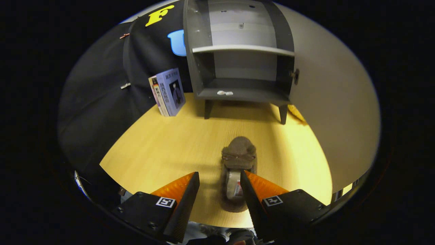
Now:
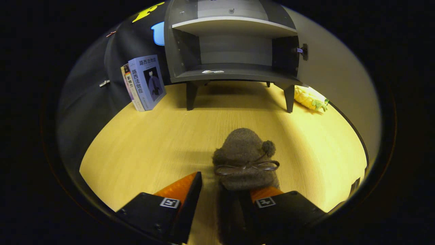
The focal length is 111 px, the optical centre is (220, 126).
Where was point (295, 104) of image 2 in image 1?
[289, 118]
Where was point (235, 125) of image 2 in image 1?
[239, 133]
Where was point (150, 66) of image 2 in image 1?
[174, 79]
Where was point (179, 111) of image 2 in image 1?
[198, 119]
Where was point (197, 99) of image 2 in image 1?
[212, 111]
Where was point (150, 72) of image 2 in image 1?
[174, 85]
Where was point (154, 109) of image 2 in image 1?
[177, 115]
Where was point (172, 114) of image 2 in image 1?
[193, 121]
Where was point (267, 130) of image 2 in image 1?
[261, 139]
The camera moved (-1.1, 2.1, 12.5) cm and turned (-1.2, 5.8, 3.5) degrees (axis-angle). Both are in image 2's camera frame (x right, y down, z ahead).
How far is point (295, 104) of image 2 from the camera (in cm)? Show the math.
Same point in image 1: (289, 118)
Lens distortion: too large to triangulate
Depth by eye: about 36.0 cm
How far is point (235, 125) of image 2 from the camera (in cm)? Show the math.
Same point in image 1: (239, 133)
Lens distortion: small
With the camera's turn undone = (239, 133) rotated by (1.2, -5.8, -3.5) degrees = (228, 130)
Shift in x = 228 - 235 = -7 px, too small to triangulate
Depth by eye: about 29.7 cm
